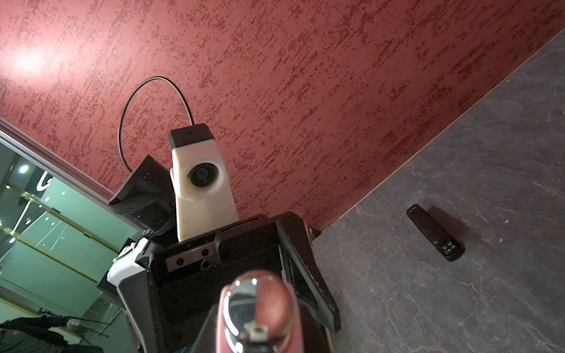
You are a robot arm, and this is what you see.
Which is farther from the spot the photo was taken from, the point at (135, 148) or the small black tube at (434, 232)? point at (135, 148)
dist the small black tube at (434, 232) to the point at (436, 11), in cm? 41.6
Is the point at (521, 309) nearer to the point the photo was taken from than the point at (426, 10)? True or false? True.
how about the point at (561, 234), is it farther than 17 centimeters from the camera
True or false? True.
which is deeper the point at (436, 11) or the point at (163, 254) point at (436, 11)
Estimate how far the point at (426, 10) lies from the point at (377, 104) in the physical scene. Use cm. 19.0
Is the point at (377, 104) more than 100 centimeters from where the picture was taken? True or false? False.
